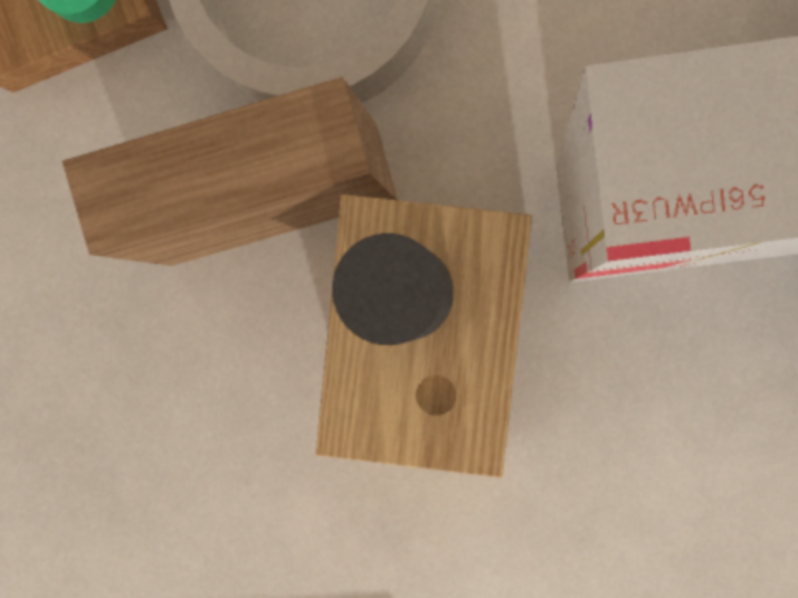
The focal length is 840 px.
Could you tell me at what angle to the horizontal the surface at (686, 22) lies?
about 0°

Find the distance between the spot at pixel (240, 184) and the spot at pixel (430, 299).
about 3.3 inches

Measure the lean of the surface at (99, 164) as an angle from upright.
about 90°

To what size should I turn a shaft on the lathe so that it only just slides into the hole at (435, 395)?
about 0.5 inches

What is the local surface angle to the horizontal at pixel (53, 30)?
about 0°

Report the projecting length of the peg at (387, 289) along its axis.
about 1.5 inches

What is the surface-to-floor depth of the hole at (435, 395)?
about 0.2 inches

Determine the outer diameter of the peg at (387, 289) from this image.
about 1.2 inches

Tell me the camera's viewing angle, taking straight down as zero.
about 8°

